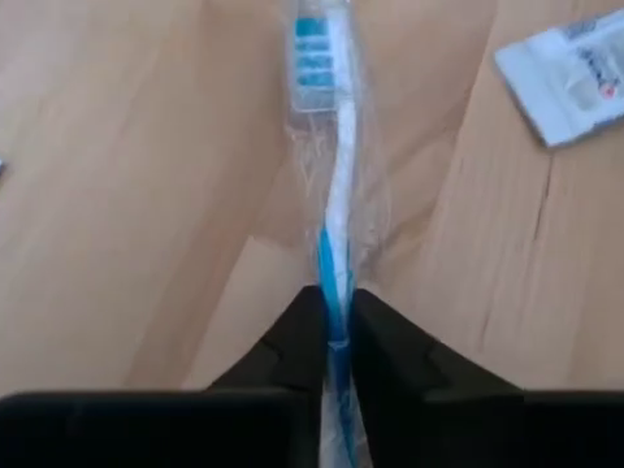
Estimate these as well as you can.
Is the spot at pixel (568, 371) nearer to the camera than the spot at pixel (72, 427), or the other way round?

spot at pixel (72, 427)

Between the spot at pixel (72, 427) and the spot at pixel (398, 367), what's the distance? Report lengths in meters.

0.046

which one is more distant the spot at pixel (83, 312) or the spot at pixel (398, 367)

spot at pixel (83, 312)

What is the depth value of the spot at pixel (385, 269)? Report lengths in meters.

0.115

What's the range from the camera to the spot at pixel (152, 98)? Report lengths in meters.

0.124

depth from camera for the spot at pixel (475, 163)
Report lengths in meters.

0.125

